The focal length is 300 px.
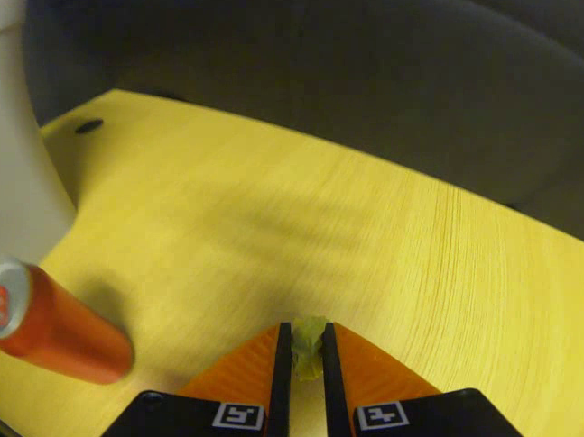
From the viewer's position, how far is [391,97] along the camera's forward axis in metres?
0.26

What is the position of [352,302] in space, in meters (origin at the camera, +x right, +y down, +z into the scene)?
(0.045, 0.072, 0.207)

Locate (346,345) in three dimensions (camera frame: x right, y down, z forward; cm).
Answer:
(2.3, 6.5, 11.6)

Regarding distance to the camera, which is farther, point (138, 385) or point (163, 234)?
point (163, 234)

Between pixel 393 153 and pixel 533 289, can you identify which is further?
pixel 393 153

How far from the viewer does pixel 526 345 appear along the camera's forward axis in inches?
6.59

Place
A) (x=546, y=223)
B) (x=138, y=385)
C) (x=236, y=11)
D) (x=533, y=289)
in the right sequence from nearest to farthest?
(x=138, y=385), (x=533, y=289), (x=236, y=11), (x=546, y=223)

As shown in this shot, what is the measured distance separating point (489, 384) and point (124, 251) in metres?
0.33

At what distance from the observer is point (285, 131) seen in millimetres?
373

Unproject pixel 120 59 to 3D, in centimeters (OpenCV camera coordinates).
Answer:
(-30.8, -31.2, 36.7)

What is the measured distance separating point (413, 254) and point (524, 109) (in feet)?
0.65

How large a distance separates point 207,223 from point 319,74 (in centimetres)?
21.1

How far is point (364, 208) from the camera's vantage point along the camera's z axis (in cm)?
27.9

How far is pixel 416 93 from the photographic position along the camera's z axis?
0.797 feet

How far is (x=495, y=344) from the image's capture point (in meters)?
0.17

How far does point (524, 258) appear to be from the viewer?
9.38 inches

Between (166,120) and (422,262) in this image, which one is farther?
(166,120)

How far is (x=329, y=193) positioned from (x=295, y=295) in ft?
0.43

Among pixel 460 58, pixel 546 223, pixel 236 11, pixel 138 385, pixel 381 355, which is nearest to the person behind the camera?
pixel 381 355

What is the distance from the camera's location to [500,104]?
0.20 metres

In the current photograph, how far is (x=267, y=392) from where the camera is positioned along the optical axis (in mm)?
78

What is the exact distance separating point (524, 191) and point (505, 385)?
250mm

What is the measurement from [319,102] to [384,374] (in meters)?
0.31
